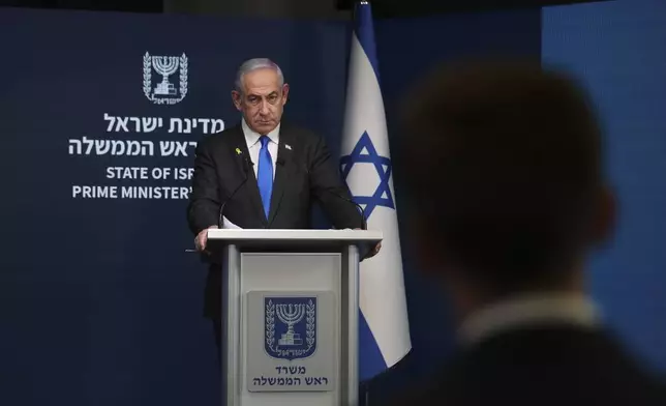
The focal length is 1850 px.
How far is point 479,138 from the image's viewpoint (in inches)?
50.8

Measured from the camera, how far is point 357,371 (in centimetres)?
603

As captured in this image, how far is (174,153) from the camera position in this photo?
33.4ft

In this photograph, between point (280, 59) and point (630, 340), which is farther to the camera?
point (280, 59)

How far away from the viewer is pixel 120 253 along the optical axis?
10078 mm

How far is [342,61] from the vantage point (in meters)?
10.5

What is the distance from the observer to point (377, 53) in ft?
35.3

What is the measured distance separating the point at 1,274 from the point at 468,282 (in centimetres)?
880

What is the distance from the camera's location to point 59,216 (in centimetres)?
1004

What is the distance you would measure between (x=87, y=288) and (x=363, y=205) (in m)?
1.62

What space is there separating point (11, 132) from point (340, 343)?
14.5 ft

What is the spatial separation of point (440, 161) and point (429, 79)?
0.19 metres

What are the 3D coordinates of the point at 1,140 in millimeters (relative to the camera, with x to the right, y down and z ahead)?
(-1790, -338, 10000)

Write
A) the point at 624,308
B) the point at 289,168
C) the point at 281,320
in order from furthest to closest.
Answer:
the point at 624,308 > the point at 289,168 > the point at 281,320

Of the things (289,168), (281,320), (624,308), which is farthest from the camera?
(624,308)

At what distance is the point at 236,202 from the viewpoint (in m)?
7.57

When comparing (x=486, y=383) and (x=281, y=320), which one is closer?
(x=486, y=383)

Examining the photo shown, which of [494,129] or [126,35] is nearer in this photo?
[494,129]

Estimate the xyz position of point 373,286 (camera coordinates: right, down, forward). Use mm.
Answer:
(211, 430, 9562)

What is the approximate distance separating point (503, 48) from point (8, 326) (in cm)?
304

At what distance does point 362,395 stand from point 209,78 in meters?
1.98

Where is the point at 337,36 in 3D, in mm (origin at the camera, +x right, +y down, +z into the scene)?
(26, -938, 10461)

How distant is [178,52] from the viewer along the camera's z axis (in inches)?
405
